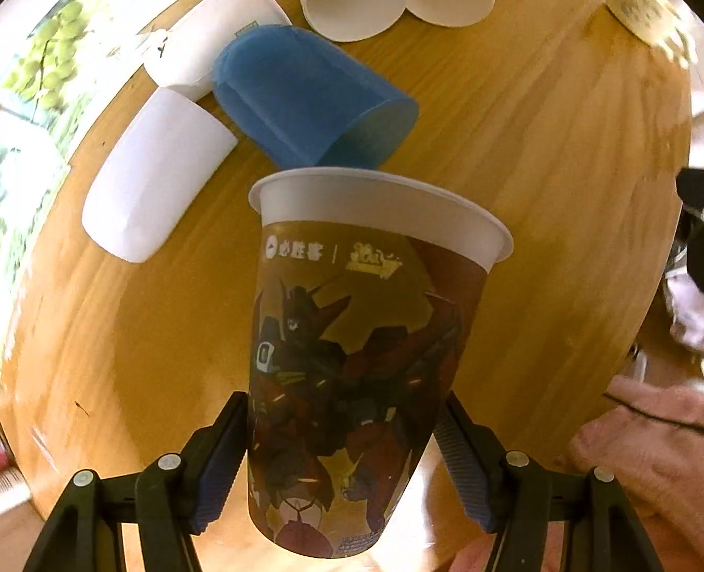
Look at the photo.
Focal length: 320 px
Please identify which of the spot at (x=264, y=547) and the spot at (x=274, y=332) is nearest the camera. spot at (x=274, y=332)
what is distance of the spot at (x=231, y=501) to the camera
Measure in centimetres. 16.5
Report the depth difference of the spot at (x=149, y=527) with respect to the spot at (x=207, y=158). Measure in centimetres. -10.4
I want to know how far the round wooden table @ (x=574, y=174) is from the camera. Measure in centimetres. 16.6
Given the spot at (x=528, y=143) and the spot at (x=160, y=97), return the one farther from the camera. spot at (x=528, y=143)
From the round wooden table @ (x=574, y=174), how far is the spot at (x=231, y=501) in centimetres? 31.4
